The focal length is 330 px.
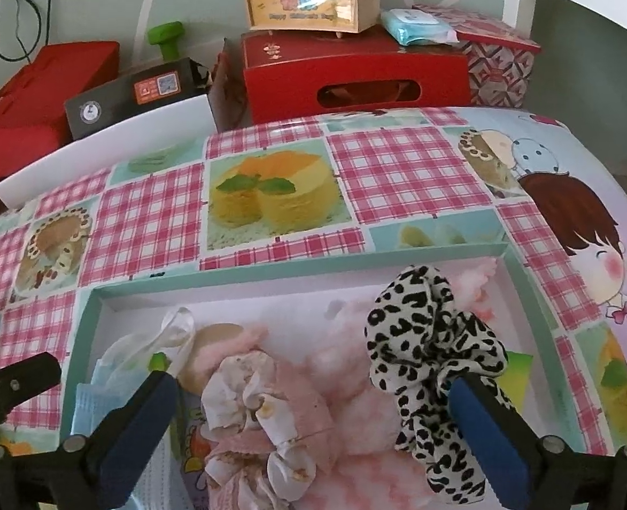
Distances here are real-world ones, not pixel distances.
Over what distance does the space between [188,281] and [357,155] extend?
7.39 inches

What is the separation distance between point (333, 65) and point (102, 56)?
1.334ft

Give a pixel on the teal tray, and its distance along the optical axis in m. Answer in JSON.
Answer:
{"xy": [86, 328], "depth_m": 0.180}

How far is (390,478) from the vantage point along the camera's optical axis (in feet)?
0.402

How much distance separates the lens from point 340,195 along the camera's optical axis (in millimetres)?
266

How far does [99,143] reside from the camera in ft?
1.137

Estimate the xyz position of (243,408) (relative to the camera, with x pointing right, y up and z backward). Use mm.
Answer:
(-30, -64, -125)

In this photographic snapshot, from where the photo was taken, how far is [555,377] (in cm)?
14.0

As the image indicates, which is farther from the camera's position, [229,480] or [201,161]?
[201,161]

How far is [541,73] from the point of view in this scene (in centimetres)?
62.9

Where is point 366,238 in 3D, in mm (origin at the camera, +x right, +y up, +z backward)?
(39, 12, -237)

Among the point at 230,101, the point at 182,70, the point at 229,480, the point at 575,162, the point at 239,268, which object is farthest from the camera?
the point at 230,101

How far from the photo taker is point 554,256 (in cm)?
21.4

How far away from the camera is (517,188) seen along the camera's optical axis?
0.855 feet

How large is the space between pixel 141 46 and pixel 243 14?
21.4cm

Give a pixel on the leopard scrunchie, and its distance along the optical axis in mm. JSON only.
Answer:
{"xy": [433, 371], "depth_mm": 111}

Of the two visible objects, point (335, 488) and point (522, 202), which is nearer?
point (335, 488)

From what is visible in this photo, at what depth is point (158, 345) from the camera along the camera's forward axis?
164 millimetres

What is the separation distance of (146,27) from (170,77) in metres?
0.311
